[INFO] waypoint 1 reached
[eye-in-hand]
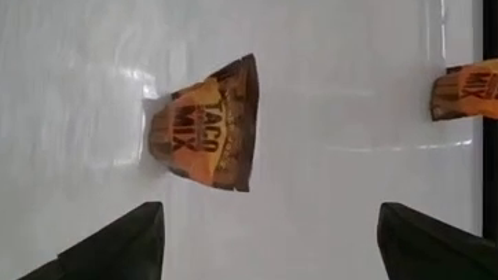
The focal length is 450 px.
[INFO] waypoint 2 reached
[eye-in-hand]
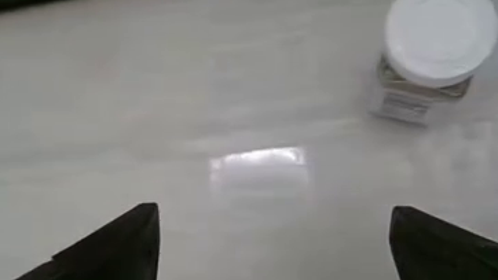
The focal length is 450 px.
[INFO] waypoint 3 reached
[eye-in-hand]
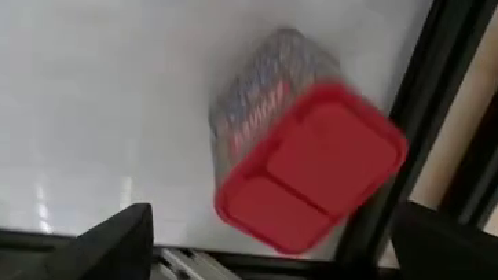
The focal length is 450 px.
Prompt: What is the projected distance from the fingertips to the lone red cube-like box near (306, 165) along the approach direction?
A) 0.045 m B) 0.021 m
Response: A) 0.045 m

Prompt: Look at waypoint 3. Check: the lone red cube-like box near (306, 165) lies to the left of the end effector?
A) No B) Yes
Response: A) No

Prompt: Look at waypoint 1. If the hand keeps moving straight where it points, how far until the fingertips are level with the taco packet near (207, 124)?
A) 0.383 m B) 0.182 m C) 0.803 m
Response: B) 0.182 m

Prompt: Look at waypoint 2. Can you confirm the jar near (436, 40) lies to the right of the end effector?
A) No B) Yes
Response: B) Yes

